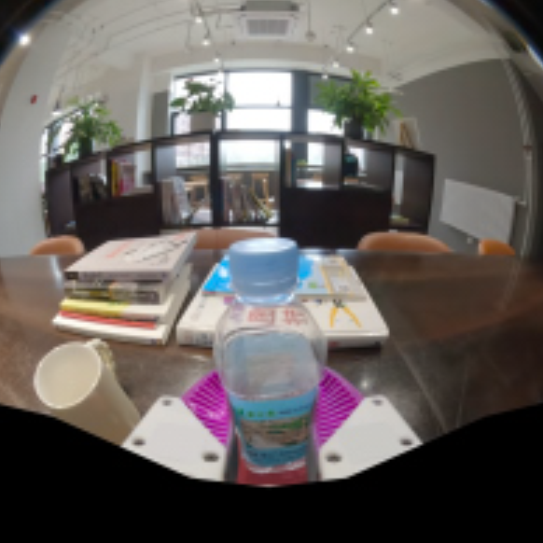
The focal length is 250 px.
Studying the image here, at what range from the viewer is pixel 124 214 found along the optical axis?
1.358 metres

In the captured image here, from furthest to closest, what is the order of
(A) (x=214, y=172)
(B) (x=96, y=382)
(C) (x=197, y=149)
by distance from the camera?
(C) (x=197, y=149)
(A) (x=214, y=172)
(B) (x=96, y=382)

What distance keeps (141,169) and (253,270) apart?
594.1cm

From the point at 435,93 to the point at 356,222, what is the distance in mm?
3699

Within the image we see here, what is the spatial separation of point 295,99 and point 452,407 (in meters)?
6.534

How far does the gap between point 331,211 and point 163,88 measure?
19.655 feet

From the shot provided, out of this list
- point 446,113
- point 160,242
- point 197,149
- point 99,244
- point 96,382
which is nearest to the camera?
point 96,382

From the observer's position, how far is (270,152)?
16.538ft

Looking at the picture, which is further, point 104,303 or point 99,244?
point 99,244

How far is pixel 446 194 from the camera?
3009 millimetres

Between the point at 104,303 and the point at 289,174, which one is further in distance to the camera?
the point at 289,174

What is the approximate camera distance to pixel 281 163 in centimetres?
130.5

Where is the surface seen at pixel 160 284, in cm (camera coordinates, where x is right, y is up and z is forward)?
(-16.5, -1.9, 34.0)

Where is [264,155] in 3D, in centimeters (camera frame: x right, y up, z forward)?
(-15.3, 259.7, 505.6)

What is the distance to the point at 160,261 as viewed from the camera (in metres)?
0.369

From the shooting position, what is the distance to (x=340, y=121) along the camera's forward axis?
141.7 cm

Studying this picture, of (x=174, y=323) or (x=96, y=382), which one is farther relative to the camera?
(x=174, y=323)

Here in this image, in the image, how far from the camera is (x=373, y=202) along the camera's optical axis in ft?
4.787

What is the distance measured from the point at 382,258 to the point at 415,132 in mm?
1400

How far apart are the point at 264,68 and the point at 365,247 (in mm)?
6226

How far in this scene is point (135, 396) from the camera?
0.717 feet

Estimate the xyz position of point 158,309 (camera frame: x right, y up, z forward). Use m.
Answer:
(-0.163, -0.055, 0.325)

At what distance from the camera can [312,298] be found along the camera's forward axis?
371mm
